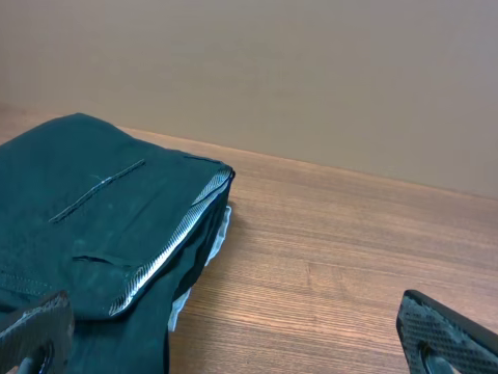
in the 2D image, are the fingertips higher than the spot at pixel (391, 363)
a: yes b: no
a

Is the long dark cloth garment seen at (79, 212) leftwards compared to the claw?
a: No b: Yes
b

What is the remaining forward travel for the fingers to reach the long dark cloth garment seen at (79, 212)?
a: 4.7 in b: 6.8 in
b

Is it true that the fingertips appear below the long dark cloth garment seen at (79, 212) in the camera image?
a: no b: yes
b

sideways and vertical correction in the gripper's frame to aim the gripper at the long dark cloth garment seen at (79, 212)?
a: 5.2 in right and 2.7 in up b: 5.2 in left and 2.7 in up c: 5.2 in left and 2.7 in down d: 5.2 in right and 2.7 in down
c

